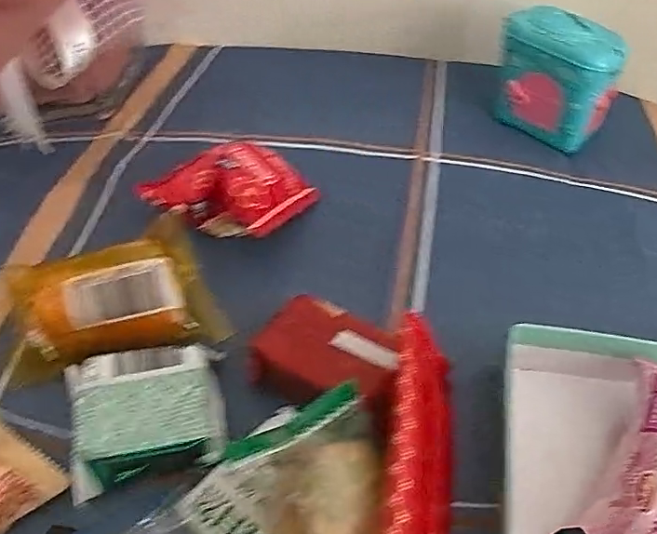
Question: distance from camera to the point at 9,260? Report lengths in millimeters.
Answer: 315 mm.

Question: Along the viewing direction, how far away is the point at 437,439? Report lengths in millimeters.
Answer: 208 mm.

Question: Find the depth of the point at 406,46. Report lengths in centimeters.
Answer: 48.5 cm.

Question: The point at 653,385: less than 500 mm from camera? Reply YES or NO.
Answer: YES.

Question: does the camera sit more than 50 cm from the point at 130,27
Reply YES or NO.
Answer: NO.

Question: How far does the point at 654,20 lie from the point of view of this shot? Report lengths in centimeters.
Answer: 41.3 cm.

